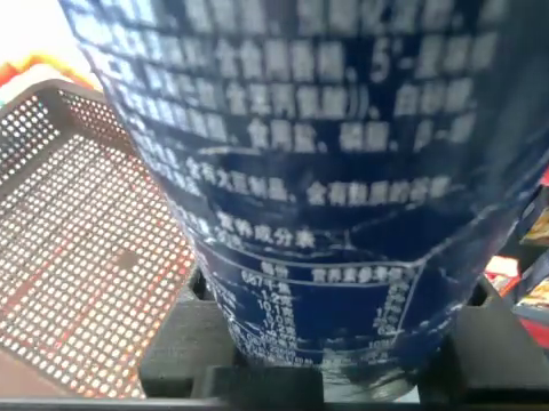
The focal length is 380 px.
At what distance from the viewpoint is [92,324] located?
0.448 m

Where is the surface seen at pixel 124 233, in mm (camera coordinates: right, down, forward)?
(-193, 36, 499)

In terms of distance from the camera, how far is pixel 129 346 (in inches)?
17.14

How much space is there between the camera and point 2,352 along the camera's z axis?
42.5 centimetres

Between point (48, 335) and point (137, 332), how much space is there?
10.3cm

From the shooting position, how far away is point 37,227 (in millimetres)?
511

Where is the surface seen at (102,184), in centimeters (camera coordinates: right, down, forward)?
(-23.5, -2.9, 53.3)

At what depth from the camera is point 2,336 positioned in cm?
44.9

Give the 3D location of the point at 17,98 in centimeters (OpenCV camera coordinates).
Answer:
(-34.7, -14.5, 53.3)

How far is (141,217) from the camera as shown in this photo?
20.02 inches

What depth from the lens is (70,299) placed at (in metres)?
0.463

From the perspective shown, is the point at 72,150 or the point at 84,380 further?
the point at 72,150

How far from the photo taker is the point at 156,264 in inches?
18.70

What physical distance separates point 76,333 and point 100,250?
0.101 metres

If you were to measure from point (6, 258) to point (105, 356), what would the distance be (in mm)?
190

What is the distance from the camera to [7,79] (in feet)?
1.776

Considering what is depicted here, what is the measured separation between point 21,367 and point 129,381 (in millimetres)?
113

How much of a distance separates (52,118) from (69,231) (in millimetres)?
179

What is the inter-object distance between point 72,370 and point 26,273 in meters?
0.139
